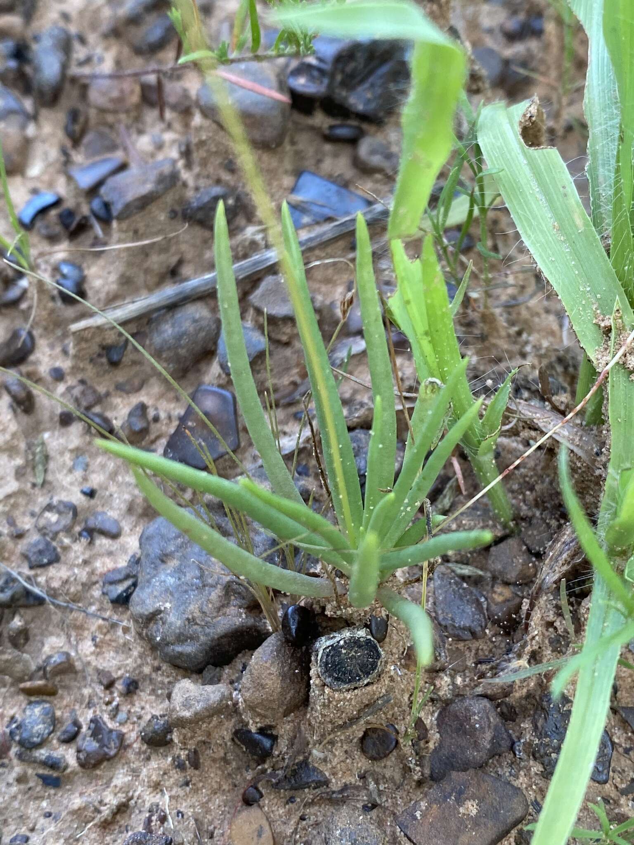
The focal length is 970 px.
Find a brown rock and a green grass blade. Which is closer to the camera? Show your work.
Brown rock: at (275, 681), depth ≈ 19.9 cm
Green grass blade: at (325, 393), depth ≈ 17.2 cm
Depths: 17.2 < 19.9
Closer: green grass blade
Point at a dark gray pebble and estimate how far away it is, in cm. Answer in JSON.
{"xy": [201, 432], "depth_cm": 24.1}
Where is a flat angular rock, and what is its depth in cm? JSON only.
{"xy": [190, 602], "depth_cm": 21.6}
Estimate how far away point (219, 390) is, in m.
0.24
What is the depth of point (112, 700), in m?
0.22
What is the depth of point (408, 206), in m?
0.15
